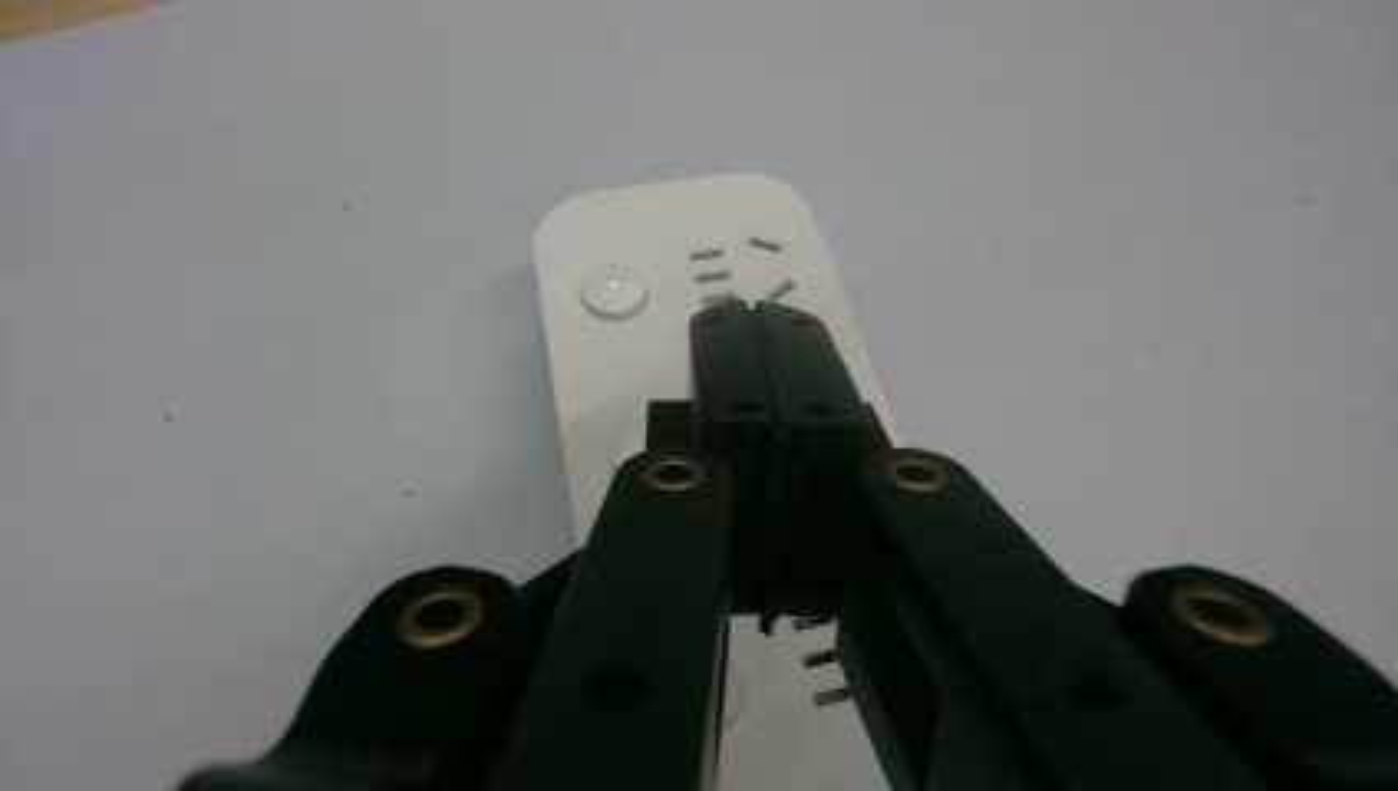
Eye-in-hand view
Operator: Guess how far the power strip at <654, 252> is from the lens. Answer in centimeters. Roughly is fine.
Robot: Roughly 16 cm.
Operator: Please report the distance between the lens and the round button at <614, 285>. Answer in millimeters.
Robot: Roughly 158 mm.
